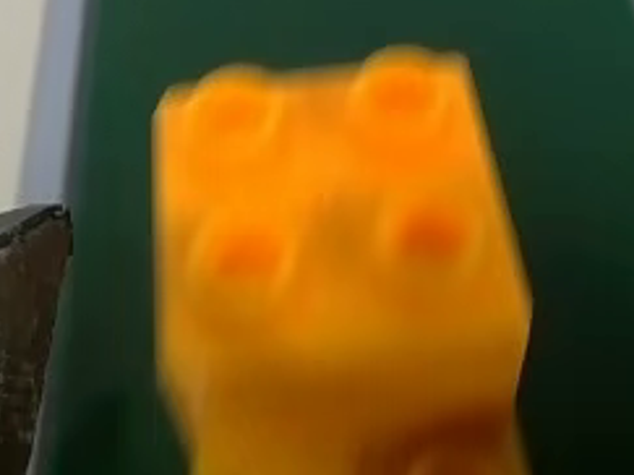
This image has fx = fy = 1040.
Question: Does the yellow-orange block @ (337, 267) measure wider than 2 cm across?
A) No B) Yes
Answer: B) Yes

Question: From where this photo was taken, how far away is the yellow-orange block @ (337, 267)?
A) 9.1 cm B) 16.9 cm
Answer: A) 9.1 cm

